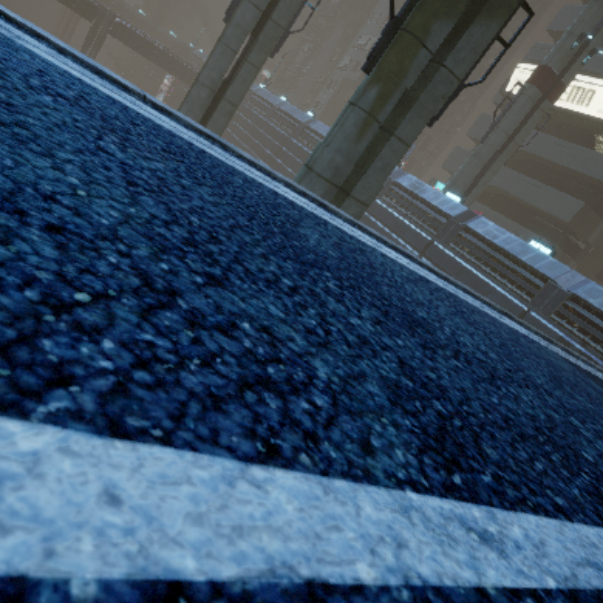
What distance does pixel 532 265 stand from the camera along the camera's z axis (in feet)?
71.1

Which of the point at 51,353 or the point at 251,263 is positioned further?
the point at 251,263

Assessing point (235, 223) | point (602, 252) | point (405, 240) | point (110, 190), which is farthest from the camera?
point (602, 252)

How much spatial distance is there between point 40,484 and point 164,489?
154mm

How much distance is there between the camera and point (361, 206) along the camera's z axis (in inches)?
510

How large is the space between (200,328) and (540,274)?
22356 millimetres

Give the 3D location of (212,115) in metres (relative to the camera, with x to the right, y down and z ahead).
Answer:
(-3.89, -8.06, 20.58)

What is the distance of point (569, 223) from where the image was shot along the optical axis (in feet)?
109

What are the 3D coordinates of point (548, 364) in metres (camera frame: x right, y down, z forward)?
(2.18, 0.54, 4.79)

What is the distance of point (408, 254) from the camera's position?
5838mm

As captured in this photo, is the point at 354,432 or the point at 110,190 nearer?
the point at 354,432

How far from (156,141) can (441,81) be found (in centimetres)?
1111

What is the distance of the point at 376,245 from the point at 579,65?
95.6ft

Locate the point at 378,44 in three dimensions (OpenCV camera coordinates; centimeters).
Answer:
(165, -578, 1106)

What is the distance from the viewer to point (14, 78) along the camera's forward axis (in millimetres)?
1806

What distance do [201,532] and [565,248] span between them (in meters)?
38.8

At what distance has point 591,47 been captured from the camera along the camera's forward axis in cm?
2710

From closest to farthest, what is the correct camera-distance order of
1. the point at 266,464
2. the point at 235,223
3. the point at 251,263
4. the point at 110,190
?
the point at 266,464, the point at 110,190, the point at 251,263, the point at 235,223

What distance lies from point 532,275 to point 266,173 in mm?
19484

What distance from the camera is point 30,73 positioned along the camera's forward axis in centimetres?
204

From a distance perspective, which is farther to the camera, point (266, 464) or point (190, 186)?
point (190, 186)

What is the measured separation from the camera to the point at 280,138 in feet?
128

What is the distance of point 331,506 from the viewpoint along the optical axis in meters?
0.81
